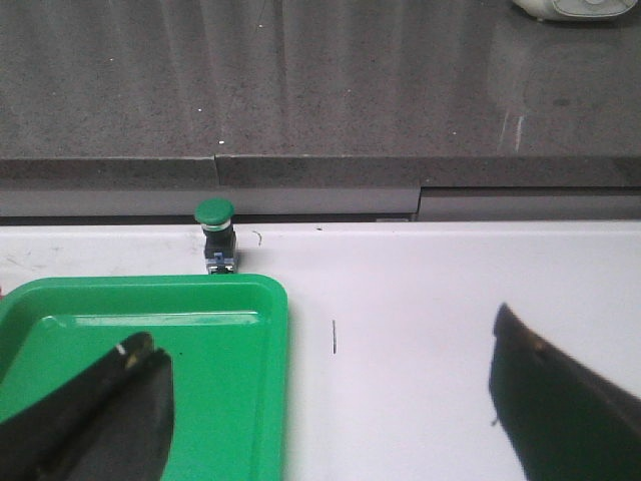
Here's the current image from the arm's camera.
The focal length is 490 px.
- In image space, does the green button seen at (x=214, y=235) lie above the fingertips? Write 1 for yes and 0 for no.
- 1
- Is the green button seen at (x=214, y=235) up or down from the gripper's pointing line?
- down
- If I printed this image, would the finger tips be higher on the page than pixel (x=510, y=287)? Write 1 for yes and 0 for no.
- 0
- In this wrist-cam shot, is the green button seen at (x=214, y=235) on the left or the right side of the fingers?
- left
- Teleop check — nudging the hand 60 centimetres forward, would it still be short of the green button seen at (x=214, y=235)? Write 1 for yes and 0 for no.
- 0
